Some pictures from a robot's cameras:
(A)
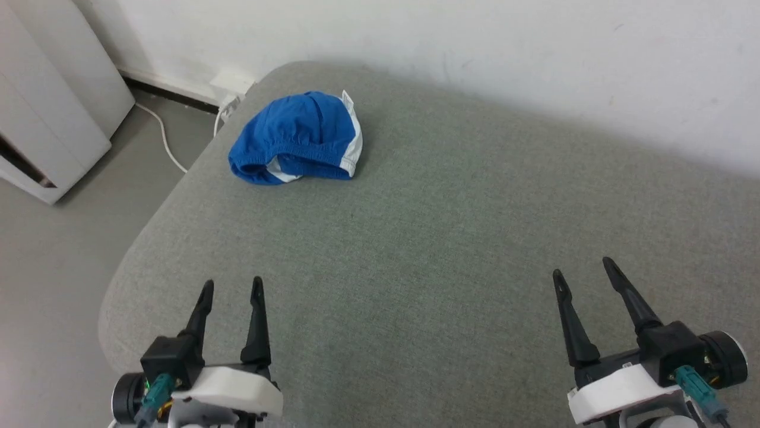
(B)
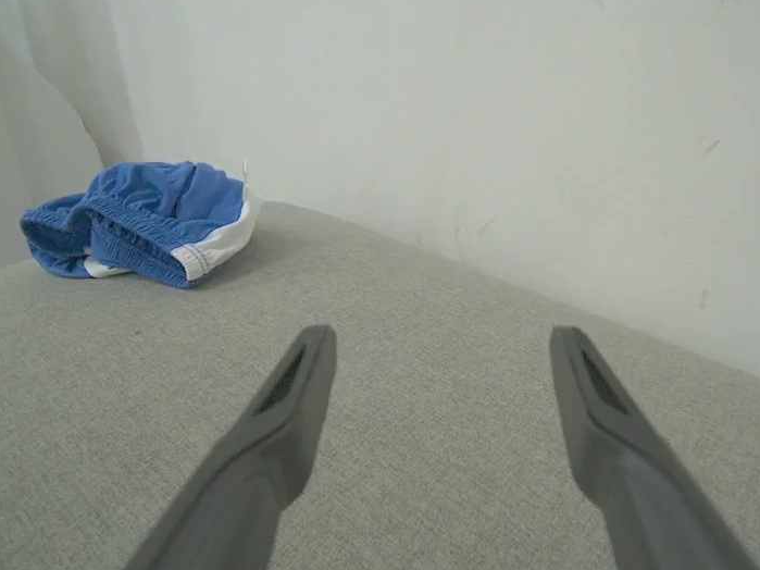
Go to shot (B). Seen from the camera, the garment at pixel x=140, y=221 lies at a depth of 15.4 inches.
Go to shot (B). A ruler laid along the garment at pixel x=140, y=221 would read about 6.8 inches.
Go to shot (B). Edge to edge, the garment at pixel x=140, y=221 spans 3.4 inches.
